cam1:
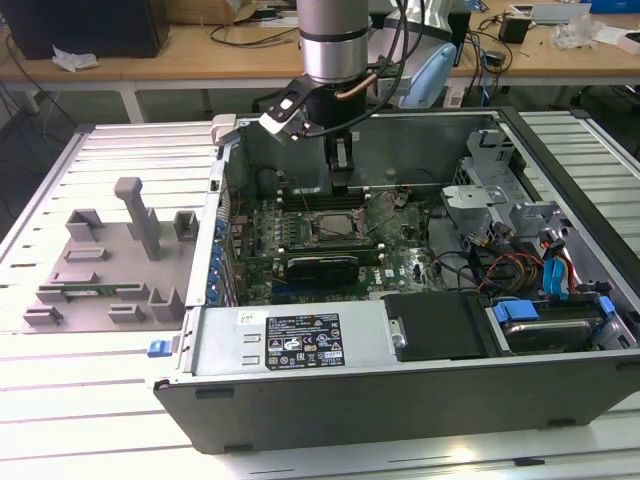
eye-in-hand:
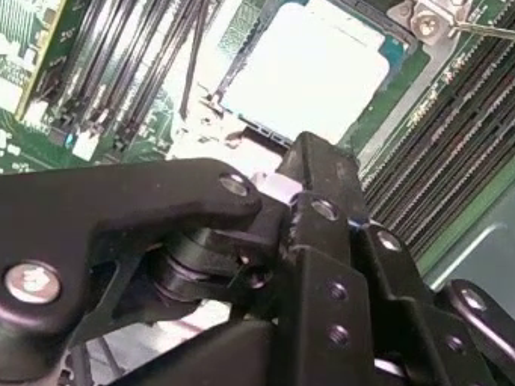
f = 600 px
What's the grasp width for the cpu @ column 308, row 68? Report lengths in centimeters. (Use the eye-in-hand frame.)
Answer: 4.4 cm
